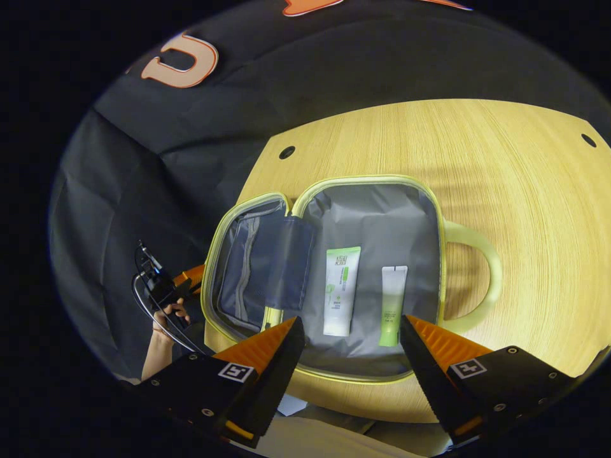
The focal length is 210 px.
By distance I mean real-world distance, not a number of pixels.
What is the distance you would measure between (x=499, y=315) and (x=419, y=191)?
0.232m

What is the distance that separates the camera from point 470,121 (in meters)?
0.280

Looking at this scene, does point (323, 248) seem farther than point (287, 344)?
Yes

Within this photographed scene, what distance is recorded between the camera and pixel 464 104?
29.9 cm

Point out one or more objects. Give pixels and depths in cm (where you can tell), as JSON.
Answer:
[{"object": "smaller green-capped tube", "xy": [393, 305], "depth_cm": 23.4}, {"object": "white-and-green tube", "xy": [340, 291], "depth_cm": 27.9}, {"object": "light wooden table", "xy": [541, 210]}]

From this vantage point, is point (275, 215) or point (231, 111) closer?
point (275, 215)

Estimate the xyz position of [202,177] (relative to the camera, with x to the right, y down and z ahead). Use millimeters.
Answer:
(-426, -235, 736)

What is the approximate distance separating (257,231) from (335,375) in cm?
32.5

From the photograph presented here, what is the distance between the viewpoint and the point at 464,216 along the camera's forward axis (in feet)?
0.792

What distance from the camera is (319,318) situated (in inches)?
11.31

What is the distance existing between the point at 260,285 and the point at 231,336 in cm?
12.4

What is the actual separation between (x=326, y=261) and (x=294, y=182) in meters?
0.266

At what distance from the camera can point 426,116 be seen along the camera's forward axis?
351mm

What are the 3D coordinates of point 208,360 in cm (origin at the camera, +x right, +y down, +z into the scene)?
(-5.6, 7.5, 7.6)

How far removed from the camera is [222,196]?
82.6 cm

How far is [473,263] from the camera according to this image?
0.211m

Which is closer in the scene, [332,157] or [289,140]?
[332,157]

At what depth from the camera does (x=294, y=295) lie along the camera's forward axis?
0.296 meters
